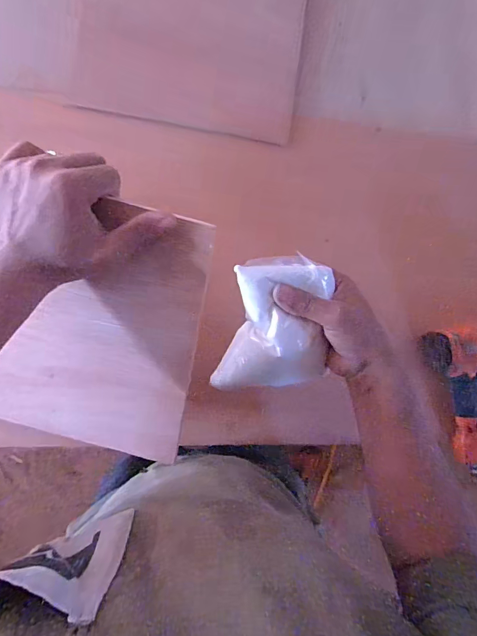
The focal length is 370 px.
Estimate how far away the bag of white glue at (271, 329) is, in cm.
36.8
